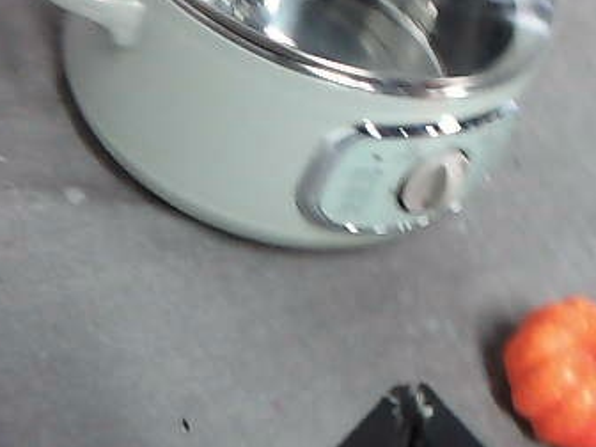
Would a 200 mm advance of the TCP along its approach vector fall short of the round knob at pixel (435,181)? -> Yep
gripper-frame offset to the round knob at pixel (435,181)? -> 12 mm right, 35 mm down and 263 mm forward
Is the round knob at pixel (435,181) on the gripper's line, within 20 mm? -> Nope
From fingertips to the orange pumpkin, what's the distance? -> About 288 mm
